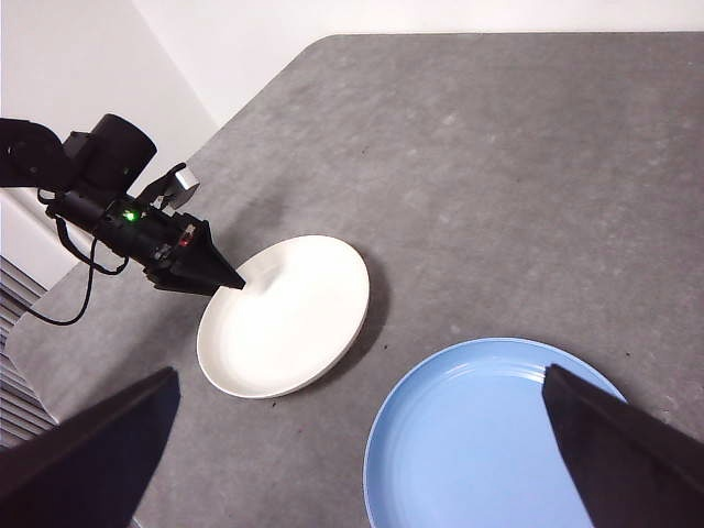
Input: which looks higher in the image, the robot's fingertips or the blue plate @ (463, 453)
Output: the robot's fingertips
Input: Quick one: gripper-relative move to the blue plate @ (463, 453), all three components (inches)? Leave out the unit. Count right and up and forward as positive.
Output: (+3.1, -8.0, +7.8)
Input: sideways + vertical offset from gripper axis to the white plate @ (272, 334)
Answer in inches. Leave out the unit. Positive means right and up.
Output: (-3.7, -7.6)
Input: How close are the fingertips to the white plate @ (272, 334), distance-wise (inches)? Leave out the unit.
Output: 16.6
